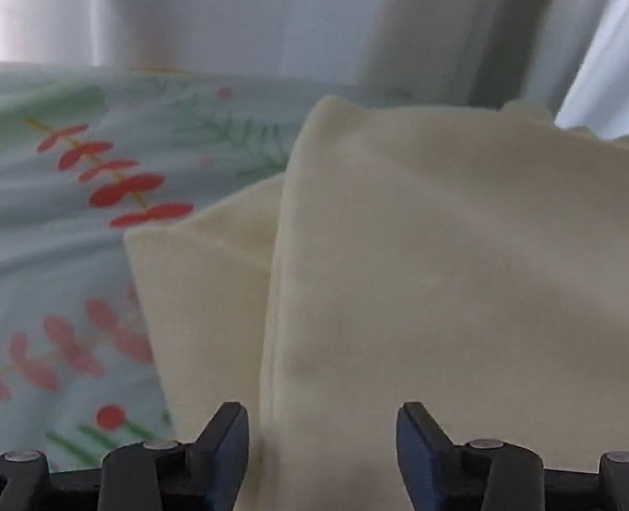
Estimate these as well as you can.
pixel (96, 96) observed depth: 305mm
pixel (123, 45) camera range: 350mm
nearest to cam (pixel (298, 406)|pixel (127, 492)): pixel (127, 492)
